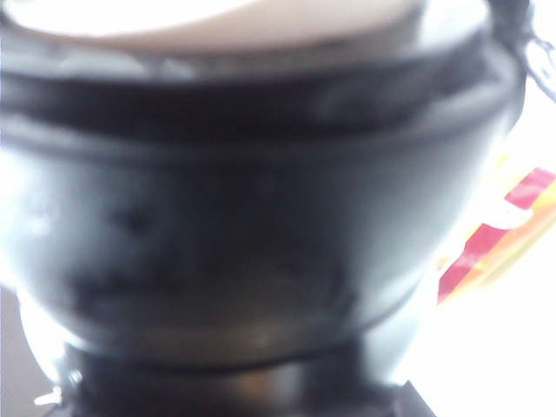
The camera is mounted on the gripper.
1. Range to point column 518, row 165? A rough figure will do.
Looks like 0.18 metres.
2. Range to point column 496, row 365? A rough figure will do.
Looks like 0.19 metres.
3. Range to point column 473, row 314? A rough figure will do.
Looks like 0.21 metres.
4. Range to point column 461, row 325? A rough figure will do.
Looks like 0.21 metres.
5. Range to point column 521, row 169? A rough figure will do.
Looks like 0.18 metres.
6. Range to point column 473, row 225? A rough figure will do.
Looks like 0.18 metres.
